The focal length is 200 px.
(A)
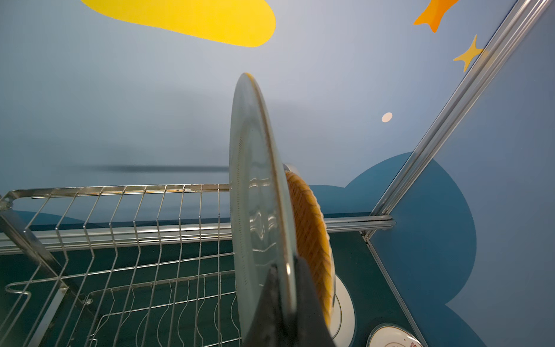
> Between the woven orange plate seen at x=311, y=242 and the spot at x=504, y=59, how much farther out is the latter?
231 millimetres
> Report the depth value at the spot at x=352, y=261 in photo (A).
637 millimetres
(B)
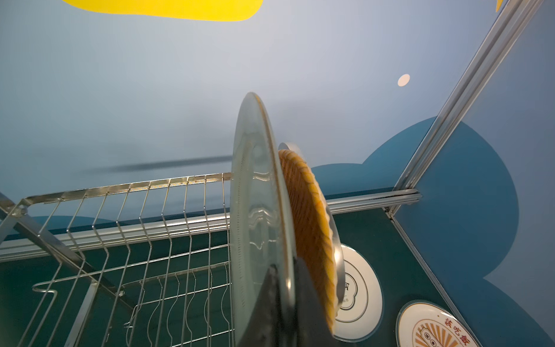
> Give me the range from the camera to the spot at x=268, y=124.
98 millimetres
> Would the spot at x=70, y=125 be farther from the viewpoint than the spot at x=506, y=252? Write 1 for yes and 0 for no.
0
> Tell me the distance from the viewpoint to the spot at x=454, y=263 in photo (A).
472 millimetres
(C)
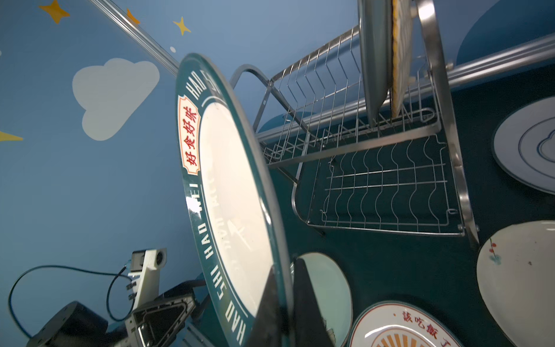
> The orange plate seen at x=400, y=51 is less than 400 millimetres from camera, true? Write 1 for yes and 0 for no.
1
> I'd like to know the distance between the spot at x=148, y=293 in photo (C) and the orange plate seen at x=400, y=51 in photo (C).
454 millimetres
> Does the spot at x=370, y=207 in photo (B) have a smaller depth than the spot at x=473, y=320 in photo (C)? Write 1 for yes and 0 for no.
0
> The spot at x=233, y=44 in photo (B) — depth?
303 millimetres
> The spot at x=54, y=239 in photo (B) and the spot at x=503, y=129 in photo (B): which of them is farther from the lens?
The spot at x=503, y=129 in photo (B)
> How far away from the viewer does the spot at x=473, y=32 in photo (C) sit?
396 millimetres
